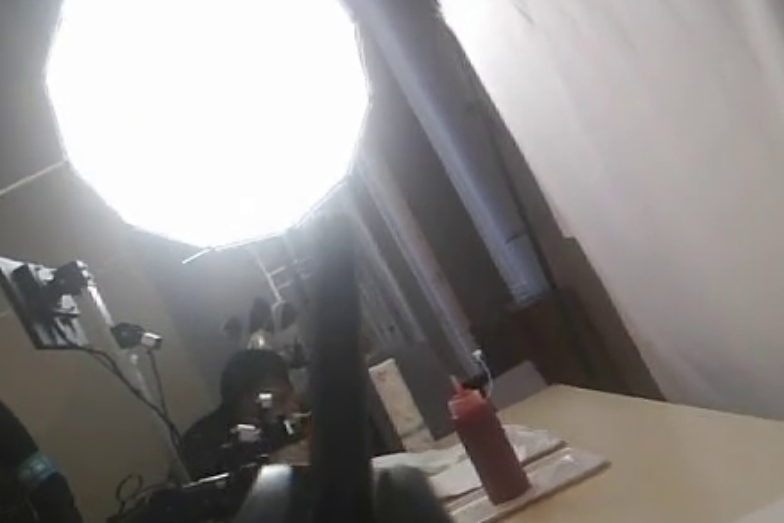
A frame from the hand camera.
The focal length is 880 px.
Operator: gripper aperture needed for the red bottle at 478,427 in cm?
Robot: 7
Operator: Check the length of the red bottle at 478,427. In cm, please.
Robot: 18
